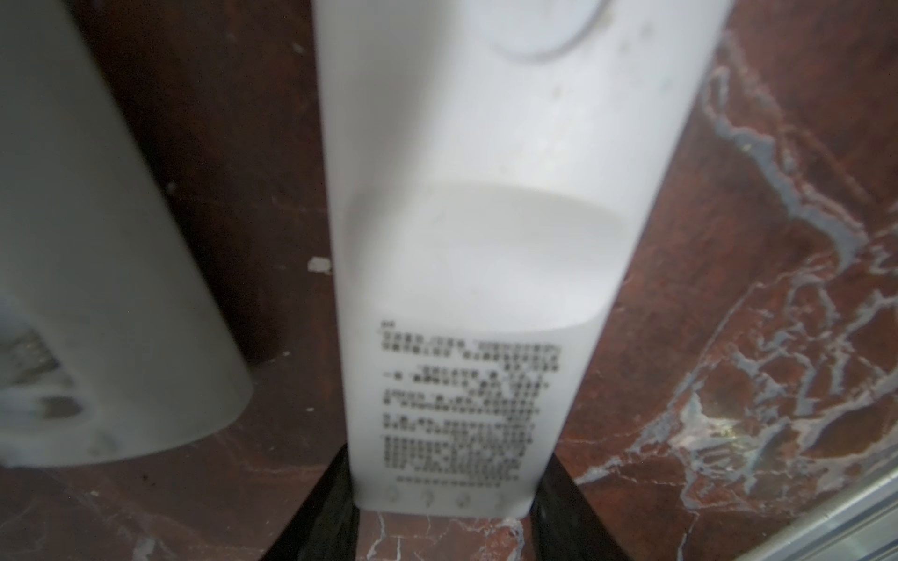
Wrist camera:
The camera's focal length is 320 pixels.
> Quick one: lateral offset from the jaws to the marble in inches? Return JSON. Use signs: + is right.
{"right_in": 3.2}
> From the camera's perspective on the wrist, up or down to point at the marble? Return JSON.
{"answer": "up"}
